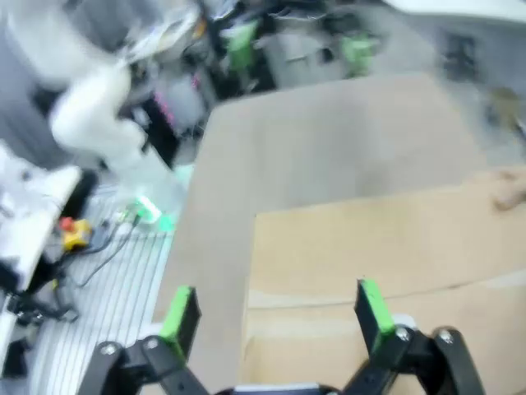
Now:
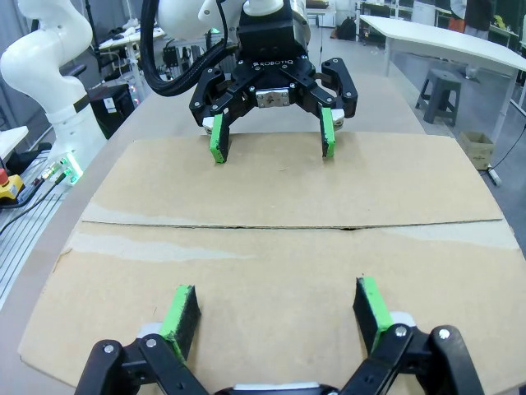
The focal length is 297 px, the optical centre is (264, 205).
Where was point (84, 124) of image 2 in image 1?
[150, 164]
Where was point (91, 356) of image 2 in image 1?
on the gripper
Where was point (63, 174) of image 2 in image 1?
[138, 215]
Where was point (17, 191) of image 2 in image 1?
[89, 236]
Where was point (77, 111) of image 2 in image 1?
[144, 154]
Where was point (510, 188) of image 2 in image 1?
out of view
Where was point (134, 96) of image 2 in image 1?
[162, 102]
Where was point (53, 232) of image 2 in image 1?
[172, 290]
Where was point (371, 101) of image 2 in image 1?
[424, 107]
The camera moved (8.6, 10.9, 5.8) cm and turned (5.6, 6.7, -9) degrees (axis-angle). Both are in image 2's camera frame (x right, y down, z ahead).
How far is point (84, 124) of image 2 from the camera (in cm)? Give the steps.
In image 1: (150, 164)
Lens distortion: too large to triangulate
Depth ≈ 58.2 cm
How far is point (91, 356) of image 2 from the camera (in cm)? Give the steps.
In image 1: it moves with the camera, so can't triangulate
Depth ≈ 8.1 cm
